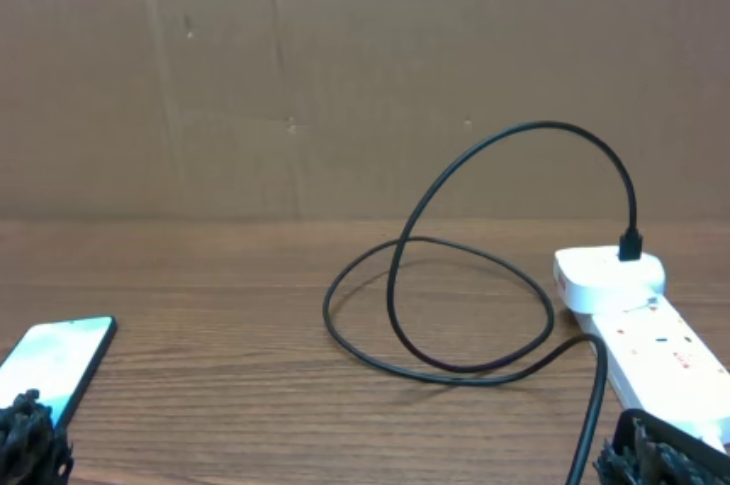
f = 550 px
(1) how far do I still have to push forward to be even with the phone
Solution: approximately 0.272 m
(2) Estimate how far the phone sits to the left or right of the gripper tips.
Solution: left: 0.227 m
